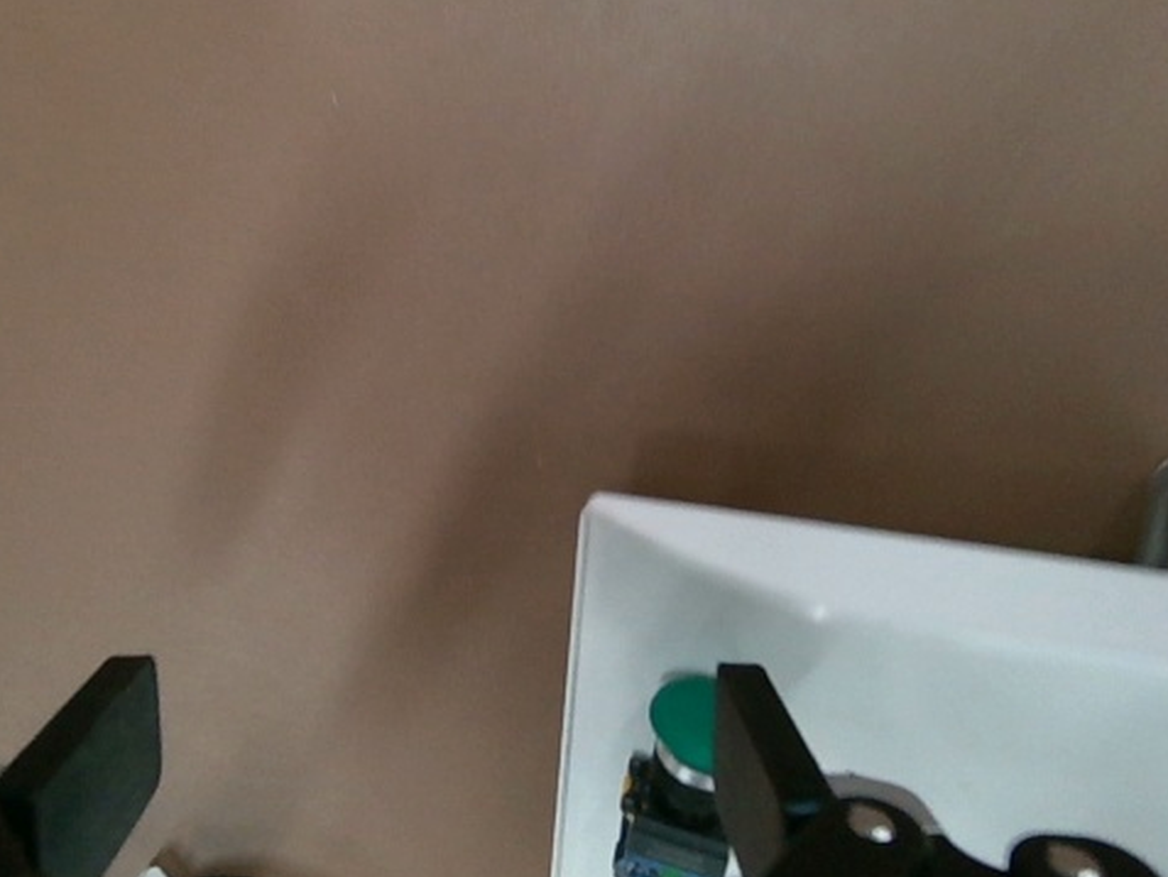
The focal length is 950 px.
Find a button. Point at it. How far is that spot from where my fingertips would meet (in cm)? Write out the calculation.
Where the fingertips would meet: at (445, 687), depth ≈ 16.4 cm
Button: at (677, 728), depth ≈ 29.9 cm
Ahead = object depth − fingertip depth = 29.9 − 16.4 = 13.5 cm
Right of the fingertips ≈ 6.4 cm
Down from the fingertips ≈ 6.3 cm
Distance = √(ahead² + right² + down²) = √(13.5² + 6.4² + 6.3²) = 16.2 cm
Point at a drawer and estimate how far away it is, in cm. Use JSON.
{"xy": [897, 630], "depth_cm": 28.5}
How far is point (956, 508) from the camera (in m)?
0.359
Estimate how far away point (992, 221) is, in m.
0.330
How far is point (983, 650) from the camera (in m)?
0.281
